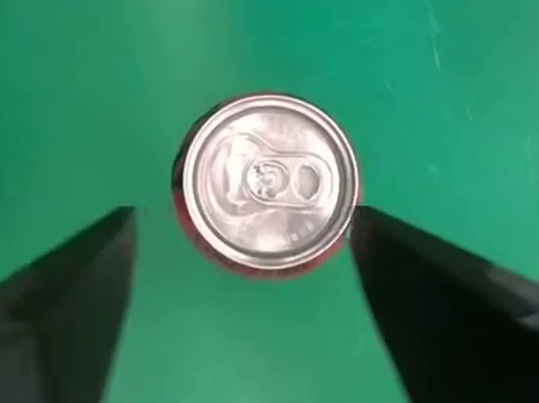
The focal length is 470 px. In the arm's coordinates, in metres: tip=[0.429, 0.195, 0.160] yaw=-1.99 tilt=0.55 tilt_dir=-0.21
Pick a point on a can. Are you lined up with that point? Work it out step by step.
Can: at (265, 173)
Where the gripper would land: (257, 230)
Offset right in the image ~ 0.003 m
Offset up in the image ~ 0.016 m
Image right, in the arm's axes = (cos(yaw), sin(yaw)) = (cos(-1.99), sin(-1.99)) = (-0.407, -0.913)
Image up, in the arm's axes = (-sin(yaw), cos(yaw)) = (0.913, -0.407)
Move = offset right * image right + offset up * image up = 0.003 * (-0.407, -0.913) + 0.016 * (0.913, -0.407) = (0.013, -0.009) m
New position = tip + move = (0.429, 0.195) + (0.013, -0.009) = (0.442, 0.186) m
Distance to move = sqrt(0.013**2 + (-0.009)**2) = 0.016 m
Lined up (within 0.02 m)? 0.016 < 0.02, so yes
